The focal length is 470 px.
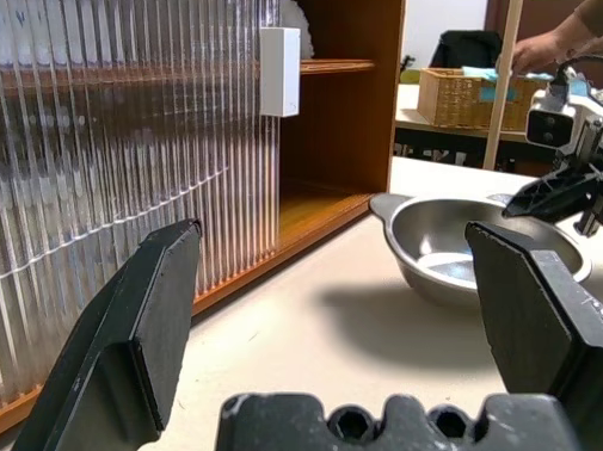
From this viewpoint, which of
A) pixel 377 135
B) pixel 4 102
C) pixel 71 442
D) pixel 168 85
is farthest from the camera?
pixel 377 135

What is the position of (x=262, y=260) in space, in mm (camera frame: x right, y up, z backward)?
(-31, -28, -379)

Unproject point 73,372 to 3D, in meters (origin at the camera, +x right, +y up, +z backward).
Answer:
(-0.032, -0.021, -0.066)

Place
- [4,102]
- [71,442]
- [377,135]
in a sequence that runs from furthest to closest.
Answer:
[377,135] > [4,102] > [71,442]

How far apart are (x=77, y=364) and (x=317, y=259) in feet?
1.204

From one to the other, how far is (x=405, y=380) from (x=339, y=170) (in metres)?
0.338

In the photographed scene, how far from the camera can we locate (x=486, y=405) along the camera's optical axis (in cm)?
6.3

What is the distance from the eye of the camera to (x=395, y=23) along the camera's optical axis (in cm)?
48.8

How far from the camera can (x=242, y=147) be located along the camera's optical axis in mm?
330

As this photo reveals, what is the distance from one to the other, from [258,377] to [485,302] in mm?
209

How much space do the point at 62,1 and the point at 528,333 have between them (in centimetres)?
22.9

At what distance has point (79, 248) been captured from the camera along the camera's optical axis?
0.244m

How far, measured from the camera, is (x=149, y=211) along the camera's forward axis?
0.278 meters

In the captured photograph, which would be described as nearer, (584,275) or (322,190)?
(584,275)

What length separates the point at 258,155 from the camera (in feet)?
1.130

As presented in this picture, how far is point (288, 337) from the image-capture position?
322 mm

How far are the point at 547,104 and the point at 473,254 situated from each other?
375 millimetres

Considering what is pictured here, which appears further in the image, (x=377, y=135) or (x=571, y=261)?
(x=377, y=135)

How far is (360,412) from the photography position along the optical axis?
0.207ft

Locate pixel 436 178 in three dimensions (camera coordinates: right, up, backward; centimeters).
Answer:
(19.7, 7.0, -68.4)

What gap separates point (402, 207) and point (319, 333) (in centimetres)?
12.9

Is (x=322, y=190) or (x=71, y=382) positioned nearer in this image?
(x=71, y=382)

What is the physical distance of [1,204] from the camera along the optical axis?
8.18 inches
